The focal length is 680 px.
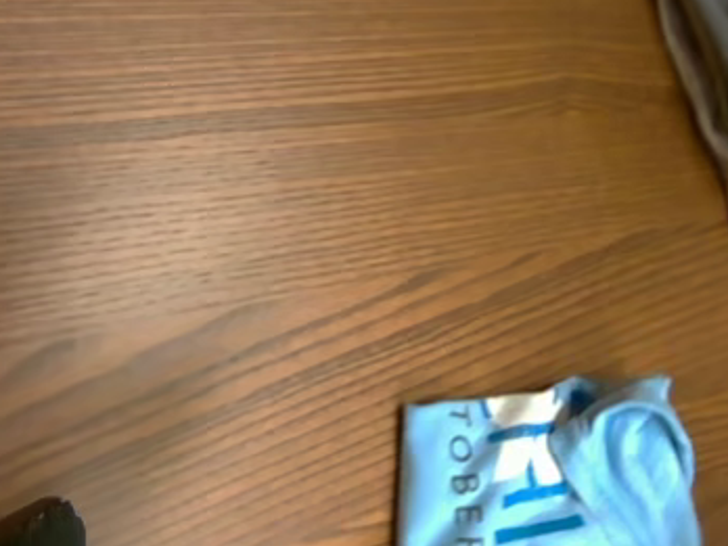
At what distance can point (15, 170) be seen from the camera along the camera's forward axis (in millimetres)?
295

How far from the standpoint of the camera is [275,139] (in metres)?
0.34

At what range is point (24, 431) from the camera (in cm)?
29.1

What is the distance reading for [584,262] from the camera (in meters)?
0.42

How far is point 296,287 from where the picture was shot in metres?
0.34

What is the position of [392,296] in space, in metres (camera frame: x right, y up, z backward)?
(0.016, -0.012, -0.362)

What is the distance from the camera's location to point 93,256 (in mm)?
305

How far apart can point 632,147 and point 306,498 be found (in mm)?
299

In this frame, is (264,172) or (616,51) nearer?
(264,172)

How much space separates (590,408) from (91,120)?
289mm

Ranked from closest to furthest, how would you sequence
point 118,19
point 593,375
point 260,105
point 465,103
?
point 118,19, point 260,105, point 465,103, point 593,375

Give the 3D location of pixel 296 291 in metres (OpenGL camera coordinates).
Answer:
(-0.033, -0.010, -0.342)

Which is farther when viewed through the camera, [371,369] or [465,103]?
[465,103]

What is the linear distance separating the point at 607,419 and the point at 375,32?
0.799 feet

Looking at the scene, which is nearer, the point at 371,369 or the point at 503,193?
the point at 371,369

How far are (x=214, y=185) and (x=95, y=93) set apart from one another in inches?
2.50

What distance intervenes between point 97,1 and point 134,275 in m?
0.12

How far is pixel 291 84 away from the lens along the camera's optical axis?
13.61 inches

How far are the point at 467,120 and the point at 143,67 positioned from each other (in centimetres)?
17.3

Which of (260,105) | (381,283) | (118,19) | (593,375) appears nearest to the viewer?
(118,19)

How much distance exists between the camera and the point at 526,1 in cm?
40.6

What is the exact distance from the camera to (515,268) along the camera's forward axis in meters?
0.40

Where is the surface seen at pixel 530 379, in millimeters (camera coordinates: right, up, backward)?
(99, -63, -396)
